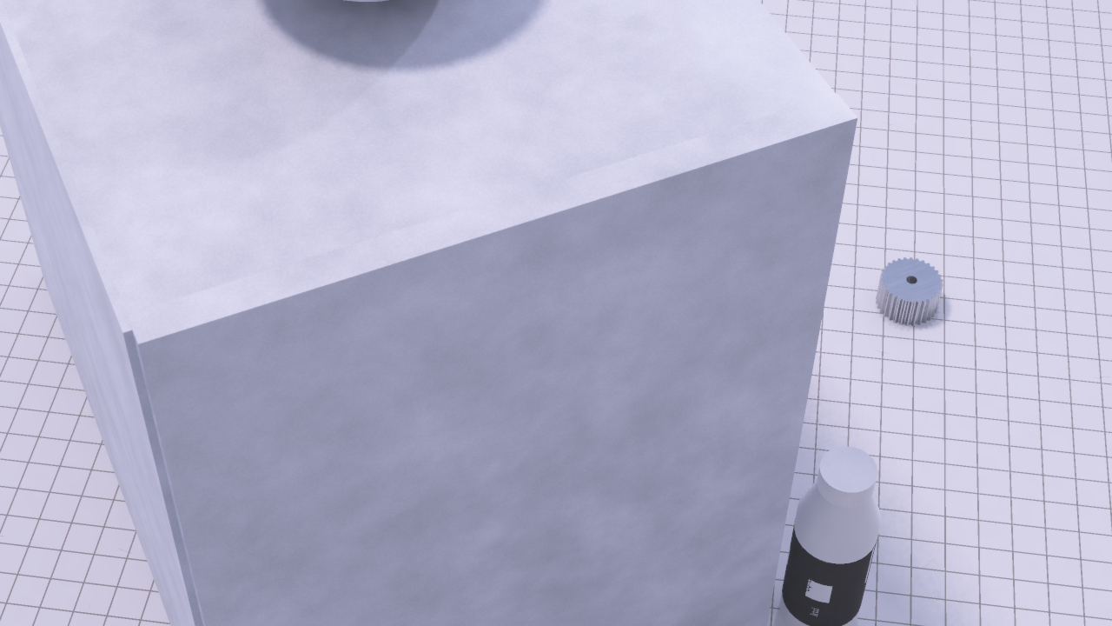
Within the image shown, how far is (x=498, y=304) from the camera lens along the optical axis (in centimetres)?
74.7

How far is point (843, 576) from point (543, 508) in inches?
8.44

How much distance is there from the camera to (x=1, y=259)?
4.064 ft

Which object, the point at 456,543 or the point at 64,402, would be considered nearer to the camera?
the point at 456,543

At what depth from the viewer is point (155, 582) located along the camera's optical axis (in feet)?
3.471

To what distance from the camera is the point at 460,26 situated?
0.797 meters

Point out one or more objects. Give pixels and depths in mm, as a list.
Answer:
- bottle [832,542]: 980 mm

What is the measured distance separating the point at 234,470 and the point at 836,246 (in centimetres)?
60.7

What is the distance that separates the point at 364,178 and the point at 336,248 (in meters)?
0.039

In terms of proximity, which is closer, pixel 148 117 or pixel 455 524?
pixel 148 117

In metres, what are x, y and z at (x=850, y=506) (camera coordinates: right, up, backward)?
(0.153, -0.100, -0.965)

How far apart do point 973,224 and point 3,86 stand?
0.656 meters

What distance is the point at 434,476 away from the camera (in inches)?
31.95

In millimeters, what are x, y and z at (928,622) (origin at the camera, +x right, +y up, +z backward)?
(212, -176, -1060)

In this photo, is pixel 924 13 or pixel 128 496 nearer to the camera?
pixel 128 496

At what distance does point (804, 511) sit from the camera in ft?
3.243

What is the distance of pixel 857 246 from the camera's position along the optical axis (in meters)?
1.256

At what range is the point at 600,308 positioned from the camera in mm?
778
